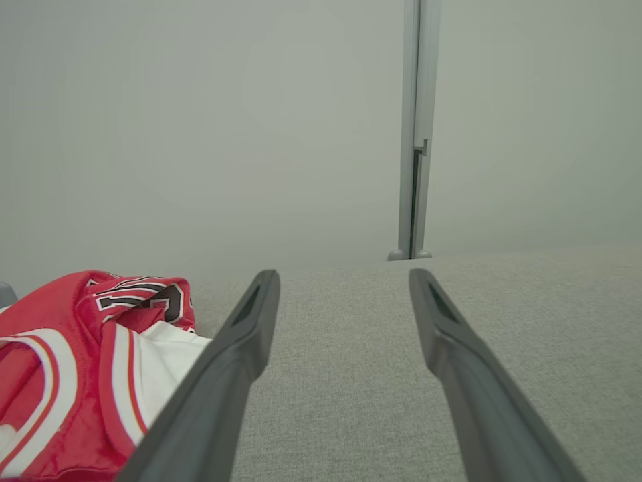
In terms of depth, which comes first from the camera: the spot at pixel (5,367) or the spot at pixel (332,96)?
The spot at pixel (5,367)
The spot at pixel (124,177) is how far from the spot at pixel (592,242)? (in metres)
1.109 meters
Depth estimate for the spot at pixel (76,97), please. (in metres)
0.656 meters
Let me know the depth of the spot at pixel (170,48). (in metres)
0.631 meters
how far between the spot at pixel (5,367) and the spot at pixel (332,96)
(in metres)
0.625 meters
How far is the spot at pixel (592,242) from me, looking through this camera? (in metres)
0.760 meters
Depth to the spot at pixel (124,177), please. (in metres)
0.713 meters
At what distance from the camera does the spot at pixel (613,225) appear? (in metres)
0.744 meters
